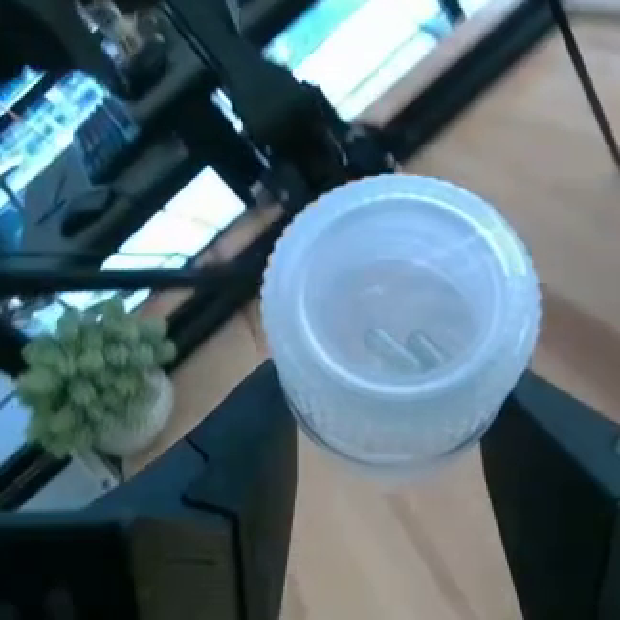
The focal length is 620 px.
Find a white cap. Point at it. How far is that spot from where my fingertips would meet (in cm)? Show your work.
Where the fingertips would meet: pixel (391, 380), depth ≈ 10.9 cm
White cap: pixel (400, 287), depth ≈ 7.7 cm
Forward = object depth − fingertip depth = 7.7 − 10.9 = -3.2 cm
Right of the fingertips ≈ -0.2 cm
Down from the fingertips ≈ -1.7 cm
Total distance = √(forward² + right² + down²) = √((-3.2)² + (-0.2)² + (-1.7)²) = 3.6 cm
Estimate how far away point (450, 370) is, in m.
0.073
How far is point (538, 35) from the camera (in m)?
0.681
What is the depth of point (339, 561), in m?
0.405
